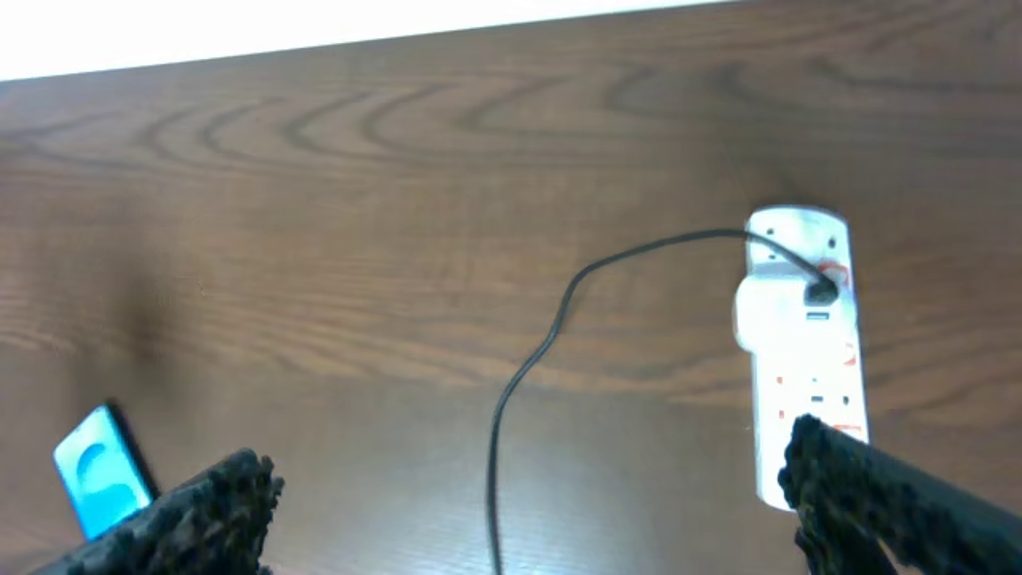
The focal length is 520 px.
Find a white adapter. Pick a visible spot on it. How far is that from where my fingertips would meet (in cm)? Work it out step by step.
Where the fingertips would meet: at (505, 475), depth ≈ 9.5 cm
White adapter: at (796, 334), depth ≈ 32.5 cm
Forward = object depth - fingertip depth = 32.5 - 9.5 = 23.0 cm
Right of the fingertips ≈ 18.3 cm
Down from the fingertips ≈ -0.4 cm
Distance = sqrt(forward^2 + right^2 + down^2) = sqrt(23.0^2 + 18.3^2 + (-0.4)^2) = 29.4 cm
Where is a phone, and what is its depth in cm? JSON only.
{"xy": [101, 470], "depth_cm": 48.8}
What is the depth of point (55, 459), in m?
0.51
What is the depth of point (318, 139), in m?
0.53
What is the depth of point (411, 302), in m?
0.46
